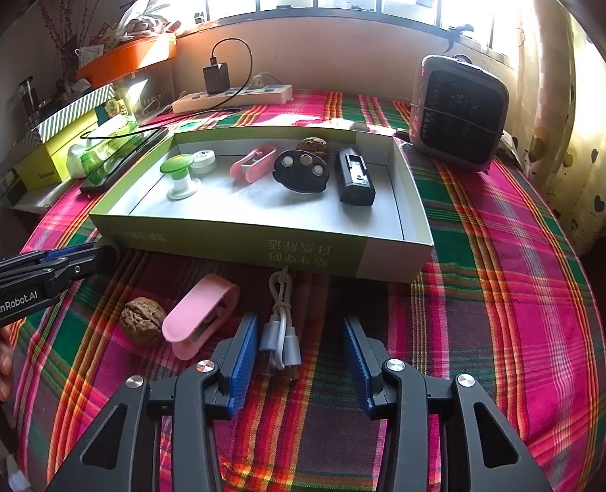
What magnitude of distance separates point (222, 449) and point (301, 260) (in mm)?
111

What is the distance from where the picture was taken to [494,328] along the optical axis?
0.118 metres

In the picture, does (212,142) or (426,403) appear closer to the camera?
(426,403)

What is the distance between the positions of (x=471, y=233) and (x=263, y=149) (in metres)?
0.207

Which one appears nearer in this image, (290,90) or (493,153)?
(493,153)

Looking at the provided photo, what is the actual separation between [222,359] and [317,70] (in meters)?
0.597

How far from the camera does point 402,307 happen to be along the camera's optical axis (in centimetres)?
13.3

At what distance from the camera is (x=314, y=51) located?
1.414 feet

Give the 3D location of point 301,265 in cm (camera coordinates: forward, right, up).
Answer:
(14.2, -0.1, -1.1)

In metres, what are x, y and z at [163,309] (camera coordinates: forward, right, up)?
(0.118, -0.079, -0.035)

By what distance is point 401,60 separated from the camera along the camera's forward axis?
0.397 metres

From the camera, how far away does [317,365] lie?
0.369 ft

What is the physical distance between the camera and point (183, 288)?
142mm

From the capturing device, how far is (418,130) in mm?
244

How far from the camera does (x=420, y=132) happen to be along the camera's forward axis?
9.56 inches

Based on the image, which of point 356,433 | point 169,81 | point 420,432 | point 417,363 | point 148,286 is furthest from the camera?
point 169,81

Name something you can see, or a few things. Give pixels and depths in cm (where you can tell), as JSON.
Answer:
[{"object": "small heater", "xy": [460, 111], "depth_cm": 20.0}, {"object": "open green box", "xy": [259, 246], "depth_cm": 13.4}, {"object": "pink clip", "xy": [200, 315], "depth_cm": 10.6}, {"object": "coiled white cable", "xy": [281, 333]}, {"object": "walnut", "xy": [142, 319], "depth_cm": 10.4}]

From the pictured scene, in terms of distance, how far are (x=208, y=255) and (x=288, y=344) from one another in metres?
0.078
